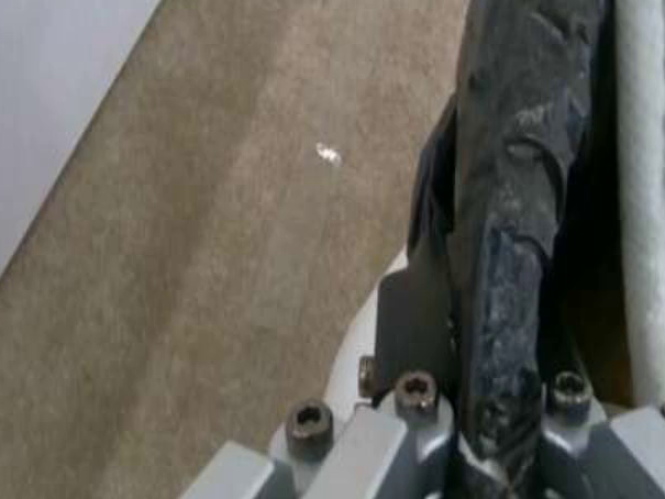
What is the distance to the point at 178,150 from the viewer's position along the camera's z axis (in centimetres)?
60.0

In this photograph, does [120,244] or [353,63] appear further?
[353,63]

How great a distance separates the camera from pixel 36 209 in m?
0.533

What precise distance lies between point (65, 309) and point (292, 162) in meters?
0.248

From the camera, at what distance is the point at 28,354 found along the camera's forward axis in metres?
0.502

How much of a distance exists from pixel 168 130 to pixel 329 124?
0.176 m

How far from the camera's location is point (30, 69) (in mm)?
459

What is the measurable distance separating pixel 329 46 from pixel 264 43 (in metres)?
0.080

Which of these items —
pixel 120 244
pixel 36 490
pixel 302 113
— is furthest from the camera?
pixel 302 113

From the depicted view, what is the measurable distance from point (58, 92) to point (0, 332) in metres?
0.163

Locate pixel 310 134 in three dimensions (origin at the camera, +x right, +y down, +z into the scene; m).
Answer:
(-0.023, -0.100, 0.640)

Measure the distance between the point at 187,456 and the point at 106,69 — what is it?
29.4cm

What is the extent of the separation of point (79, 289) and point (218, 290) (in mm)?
121

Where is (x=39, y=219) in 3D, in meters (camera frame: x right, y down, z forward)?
(-0.271, -0.021, 0.547)

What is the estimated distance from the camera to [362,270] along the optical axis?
588 mm

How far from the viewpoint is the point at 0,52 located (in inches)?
16.61

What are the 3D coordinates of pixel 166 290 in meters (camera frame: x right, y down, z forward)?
(-0.155, 0.030, 0.540)

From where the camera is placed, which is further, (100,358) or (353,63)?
(353,63)

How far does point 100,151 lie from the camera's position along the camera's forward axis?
1.916 feet

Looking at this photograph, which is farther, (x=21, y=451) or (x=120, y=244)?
(x=120, y=244)

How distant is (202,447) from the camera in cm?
49.2

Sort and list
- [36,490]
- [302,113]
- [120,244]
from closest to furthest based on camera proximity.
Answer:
[36,490], [120,244], [302,113]

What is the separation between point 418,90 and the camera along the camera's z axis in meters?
0.695
